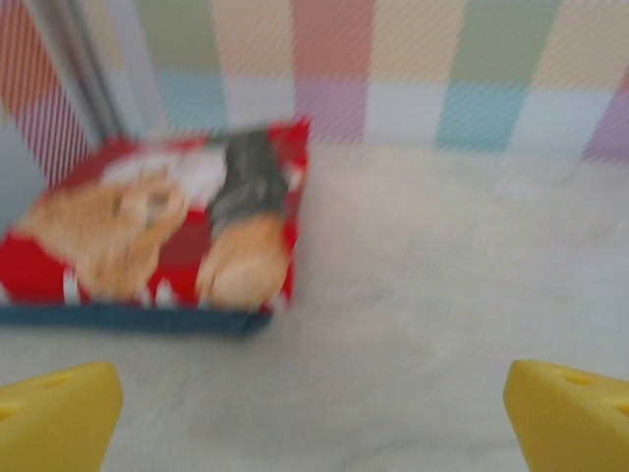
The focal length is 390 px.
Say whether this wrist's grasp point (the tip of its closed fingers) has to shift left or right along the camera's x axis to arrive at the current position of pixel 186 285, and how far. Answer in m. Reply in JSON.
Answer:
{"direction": "left", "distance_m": 0.079}

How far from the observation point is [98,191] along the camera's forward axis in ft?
1.02

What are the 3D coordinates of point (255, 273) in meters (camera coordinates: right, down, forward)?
(-0.034, 0.023, 0.247)

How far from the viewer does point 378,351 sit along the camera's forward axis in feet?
0.91

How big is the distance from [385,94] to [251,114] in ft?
0.56

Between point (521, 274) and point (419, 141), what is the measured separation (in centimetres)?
21.9

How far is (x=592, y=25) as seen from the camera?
0.38 meters

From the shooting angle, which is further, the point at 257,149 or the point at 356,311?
the point at 257,149

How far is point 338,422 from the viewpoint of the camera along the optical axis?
24.2 centimetres

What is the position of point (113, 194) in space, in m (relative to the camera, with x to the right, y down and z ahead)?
(-0.156, -0.034, 0.306)

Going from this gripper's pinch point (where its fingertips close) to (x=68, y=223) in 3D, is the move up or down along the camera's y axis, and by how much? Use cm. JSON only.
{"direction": "up", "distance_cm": 4.5}

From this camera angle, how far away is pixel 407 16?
394mm

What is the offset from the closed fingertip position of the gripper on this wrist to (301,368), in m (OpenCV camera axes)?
(-0.006, 0.056, 0.176)

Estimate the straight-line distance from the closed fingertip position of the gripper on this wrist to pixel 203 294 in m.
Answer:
0.17

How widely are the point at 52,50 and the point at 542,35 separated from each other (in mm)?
527

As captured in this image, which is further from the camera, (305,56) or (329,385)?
(305,56)

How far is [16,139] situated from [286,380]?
375mm

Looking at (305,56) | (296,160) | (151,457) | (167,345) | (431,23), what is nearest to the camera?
(151,457)

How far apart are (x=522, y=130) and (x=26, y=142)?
1.828 ft

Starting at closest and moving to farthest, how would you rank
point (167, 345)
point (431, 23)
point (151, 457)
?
point (151, 457)
point (167, 345)
point (431, 23)

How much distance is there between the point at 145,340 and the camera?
28.4 centimetres

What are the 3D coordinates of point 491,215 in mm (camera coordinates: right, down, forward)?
(186, -22, 390)

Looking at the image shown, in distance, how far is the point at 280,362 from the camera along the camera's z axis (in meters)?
0.27

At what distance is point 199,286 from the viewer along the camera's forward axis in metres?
0.25

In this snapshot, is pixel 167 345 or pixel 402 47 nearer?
pixel 167 345

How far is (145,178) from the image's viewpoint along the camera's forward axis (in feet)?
1.07

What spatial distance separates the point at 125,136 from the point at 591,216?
0.58 m
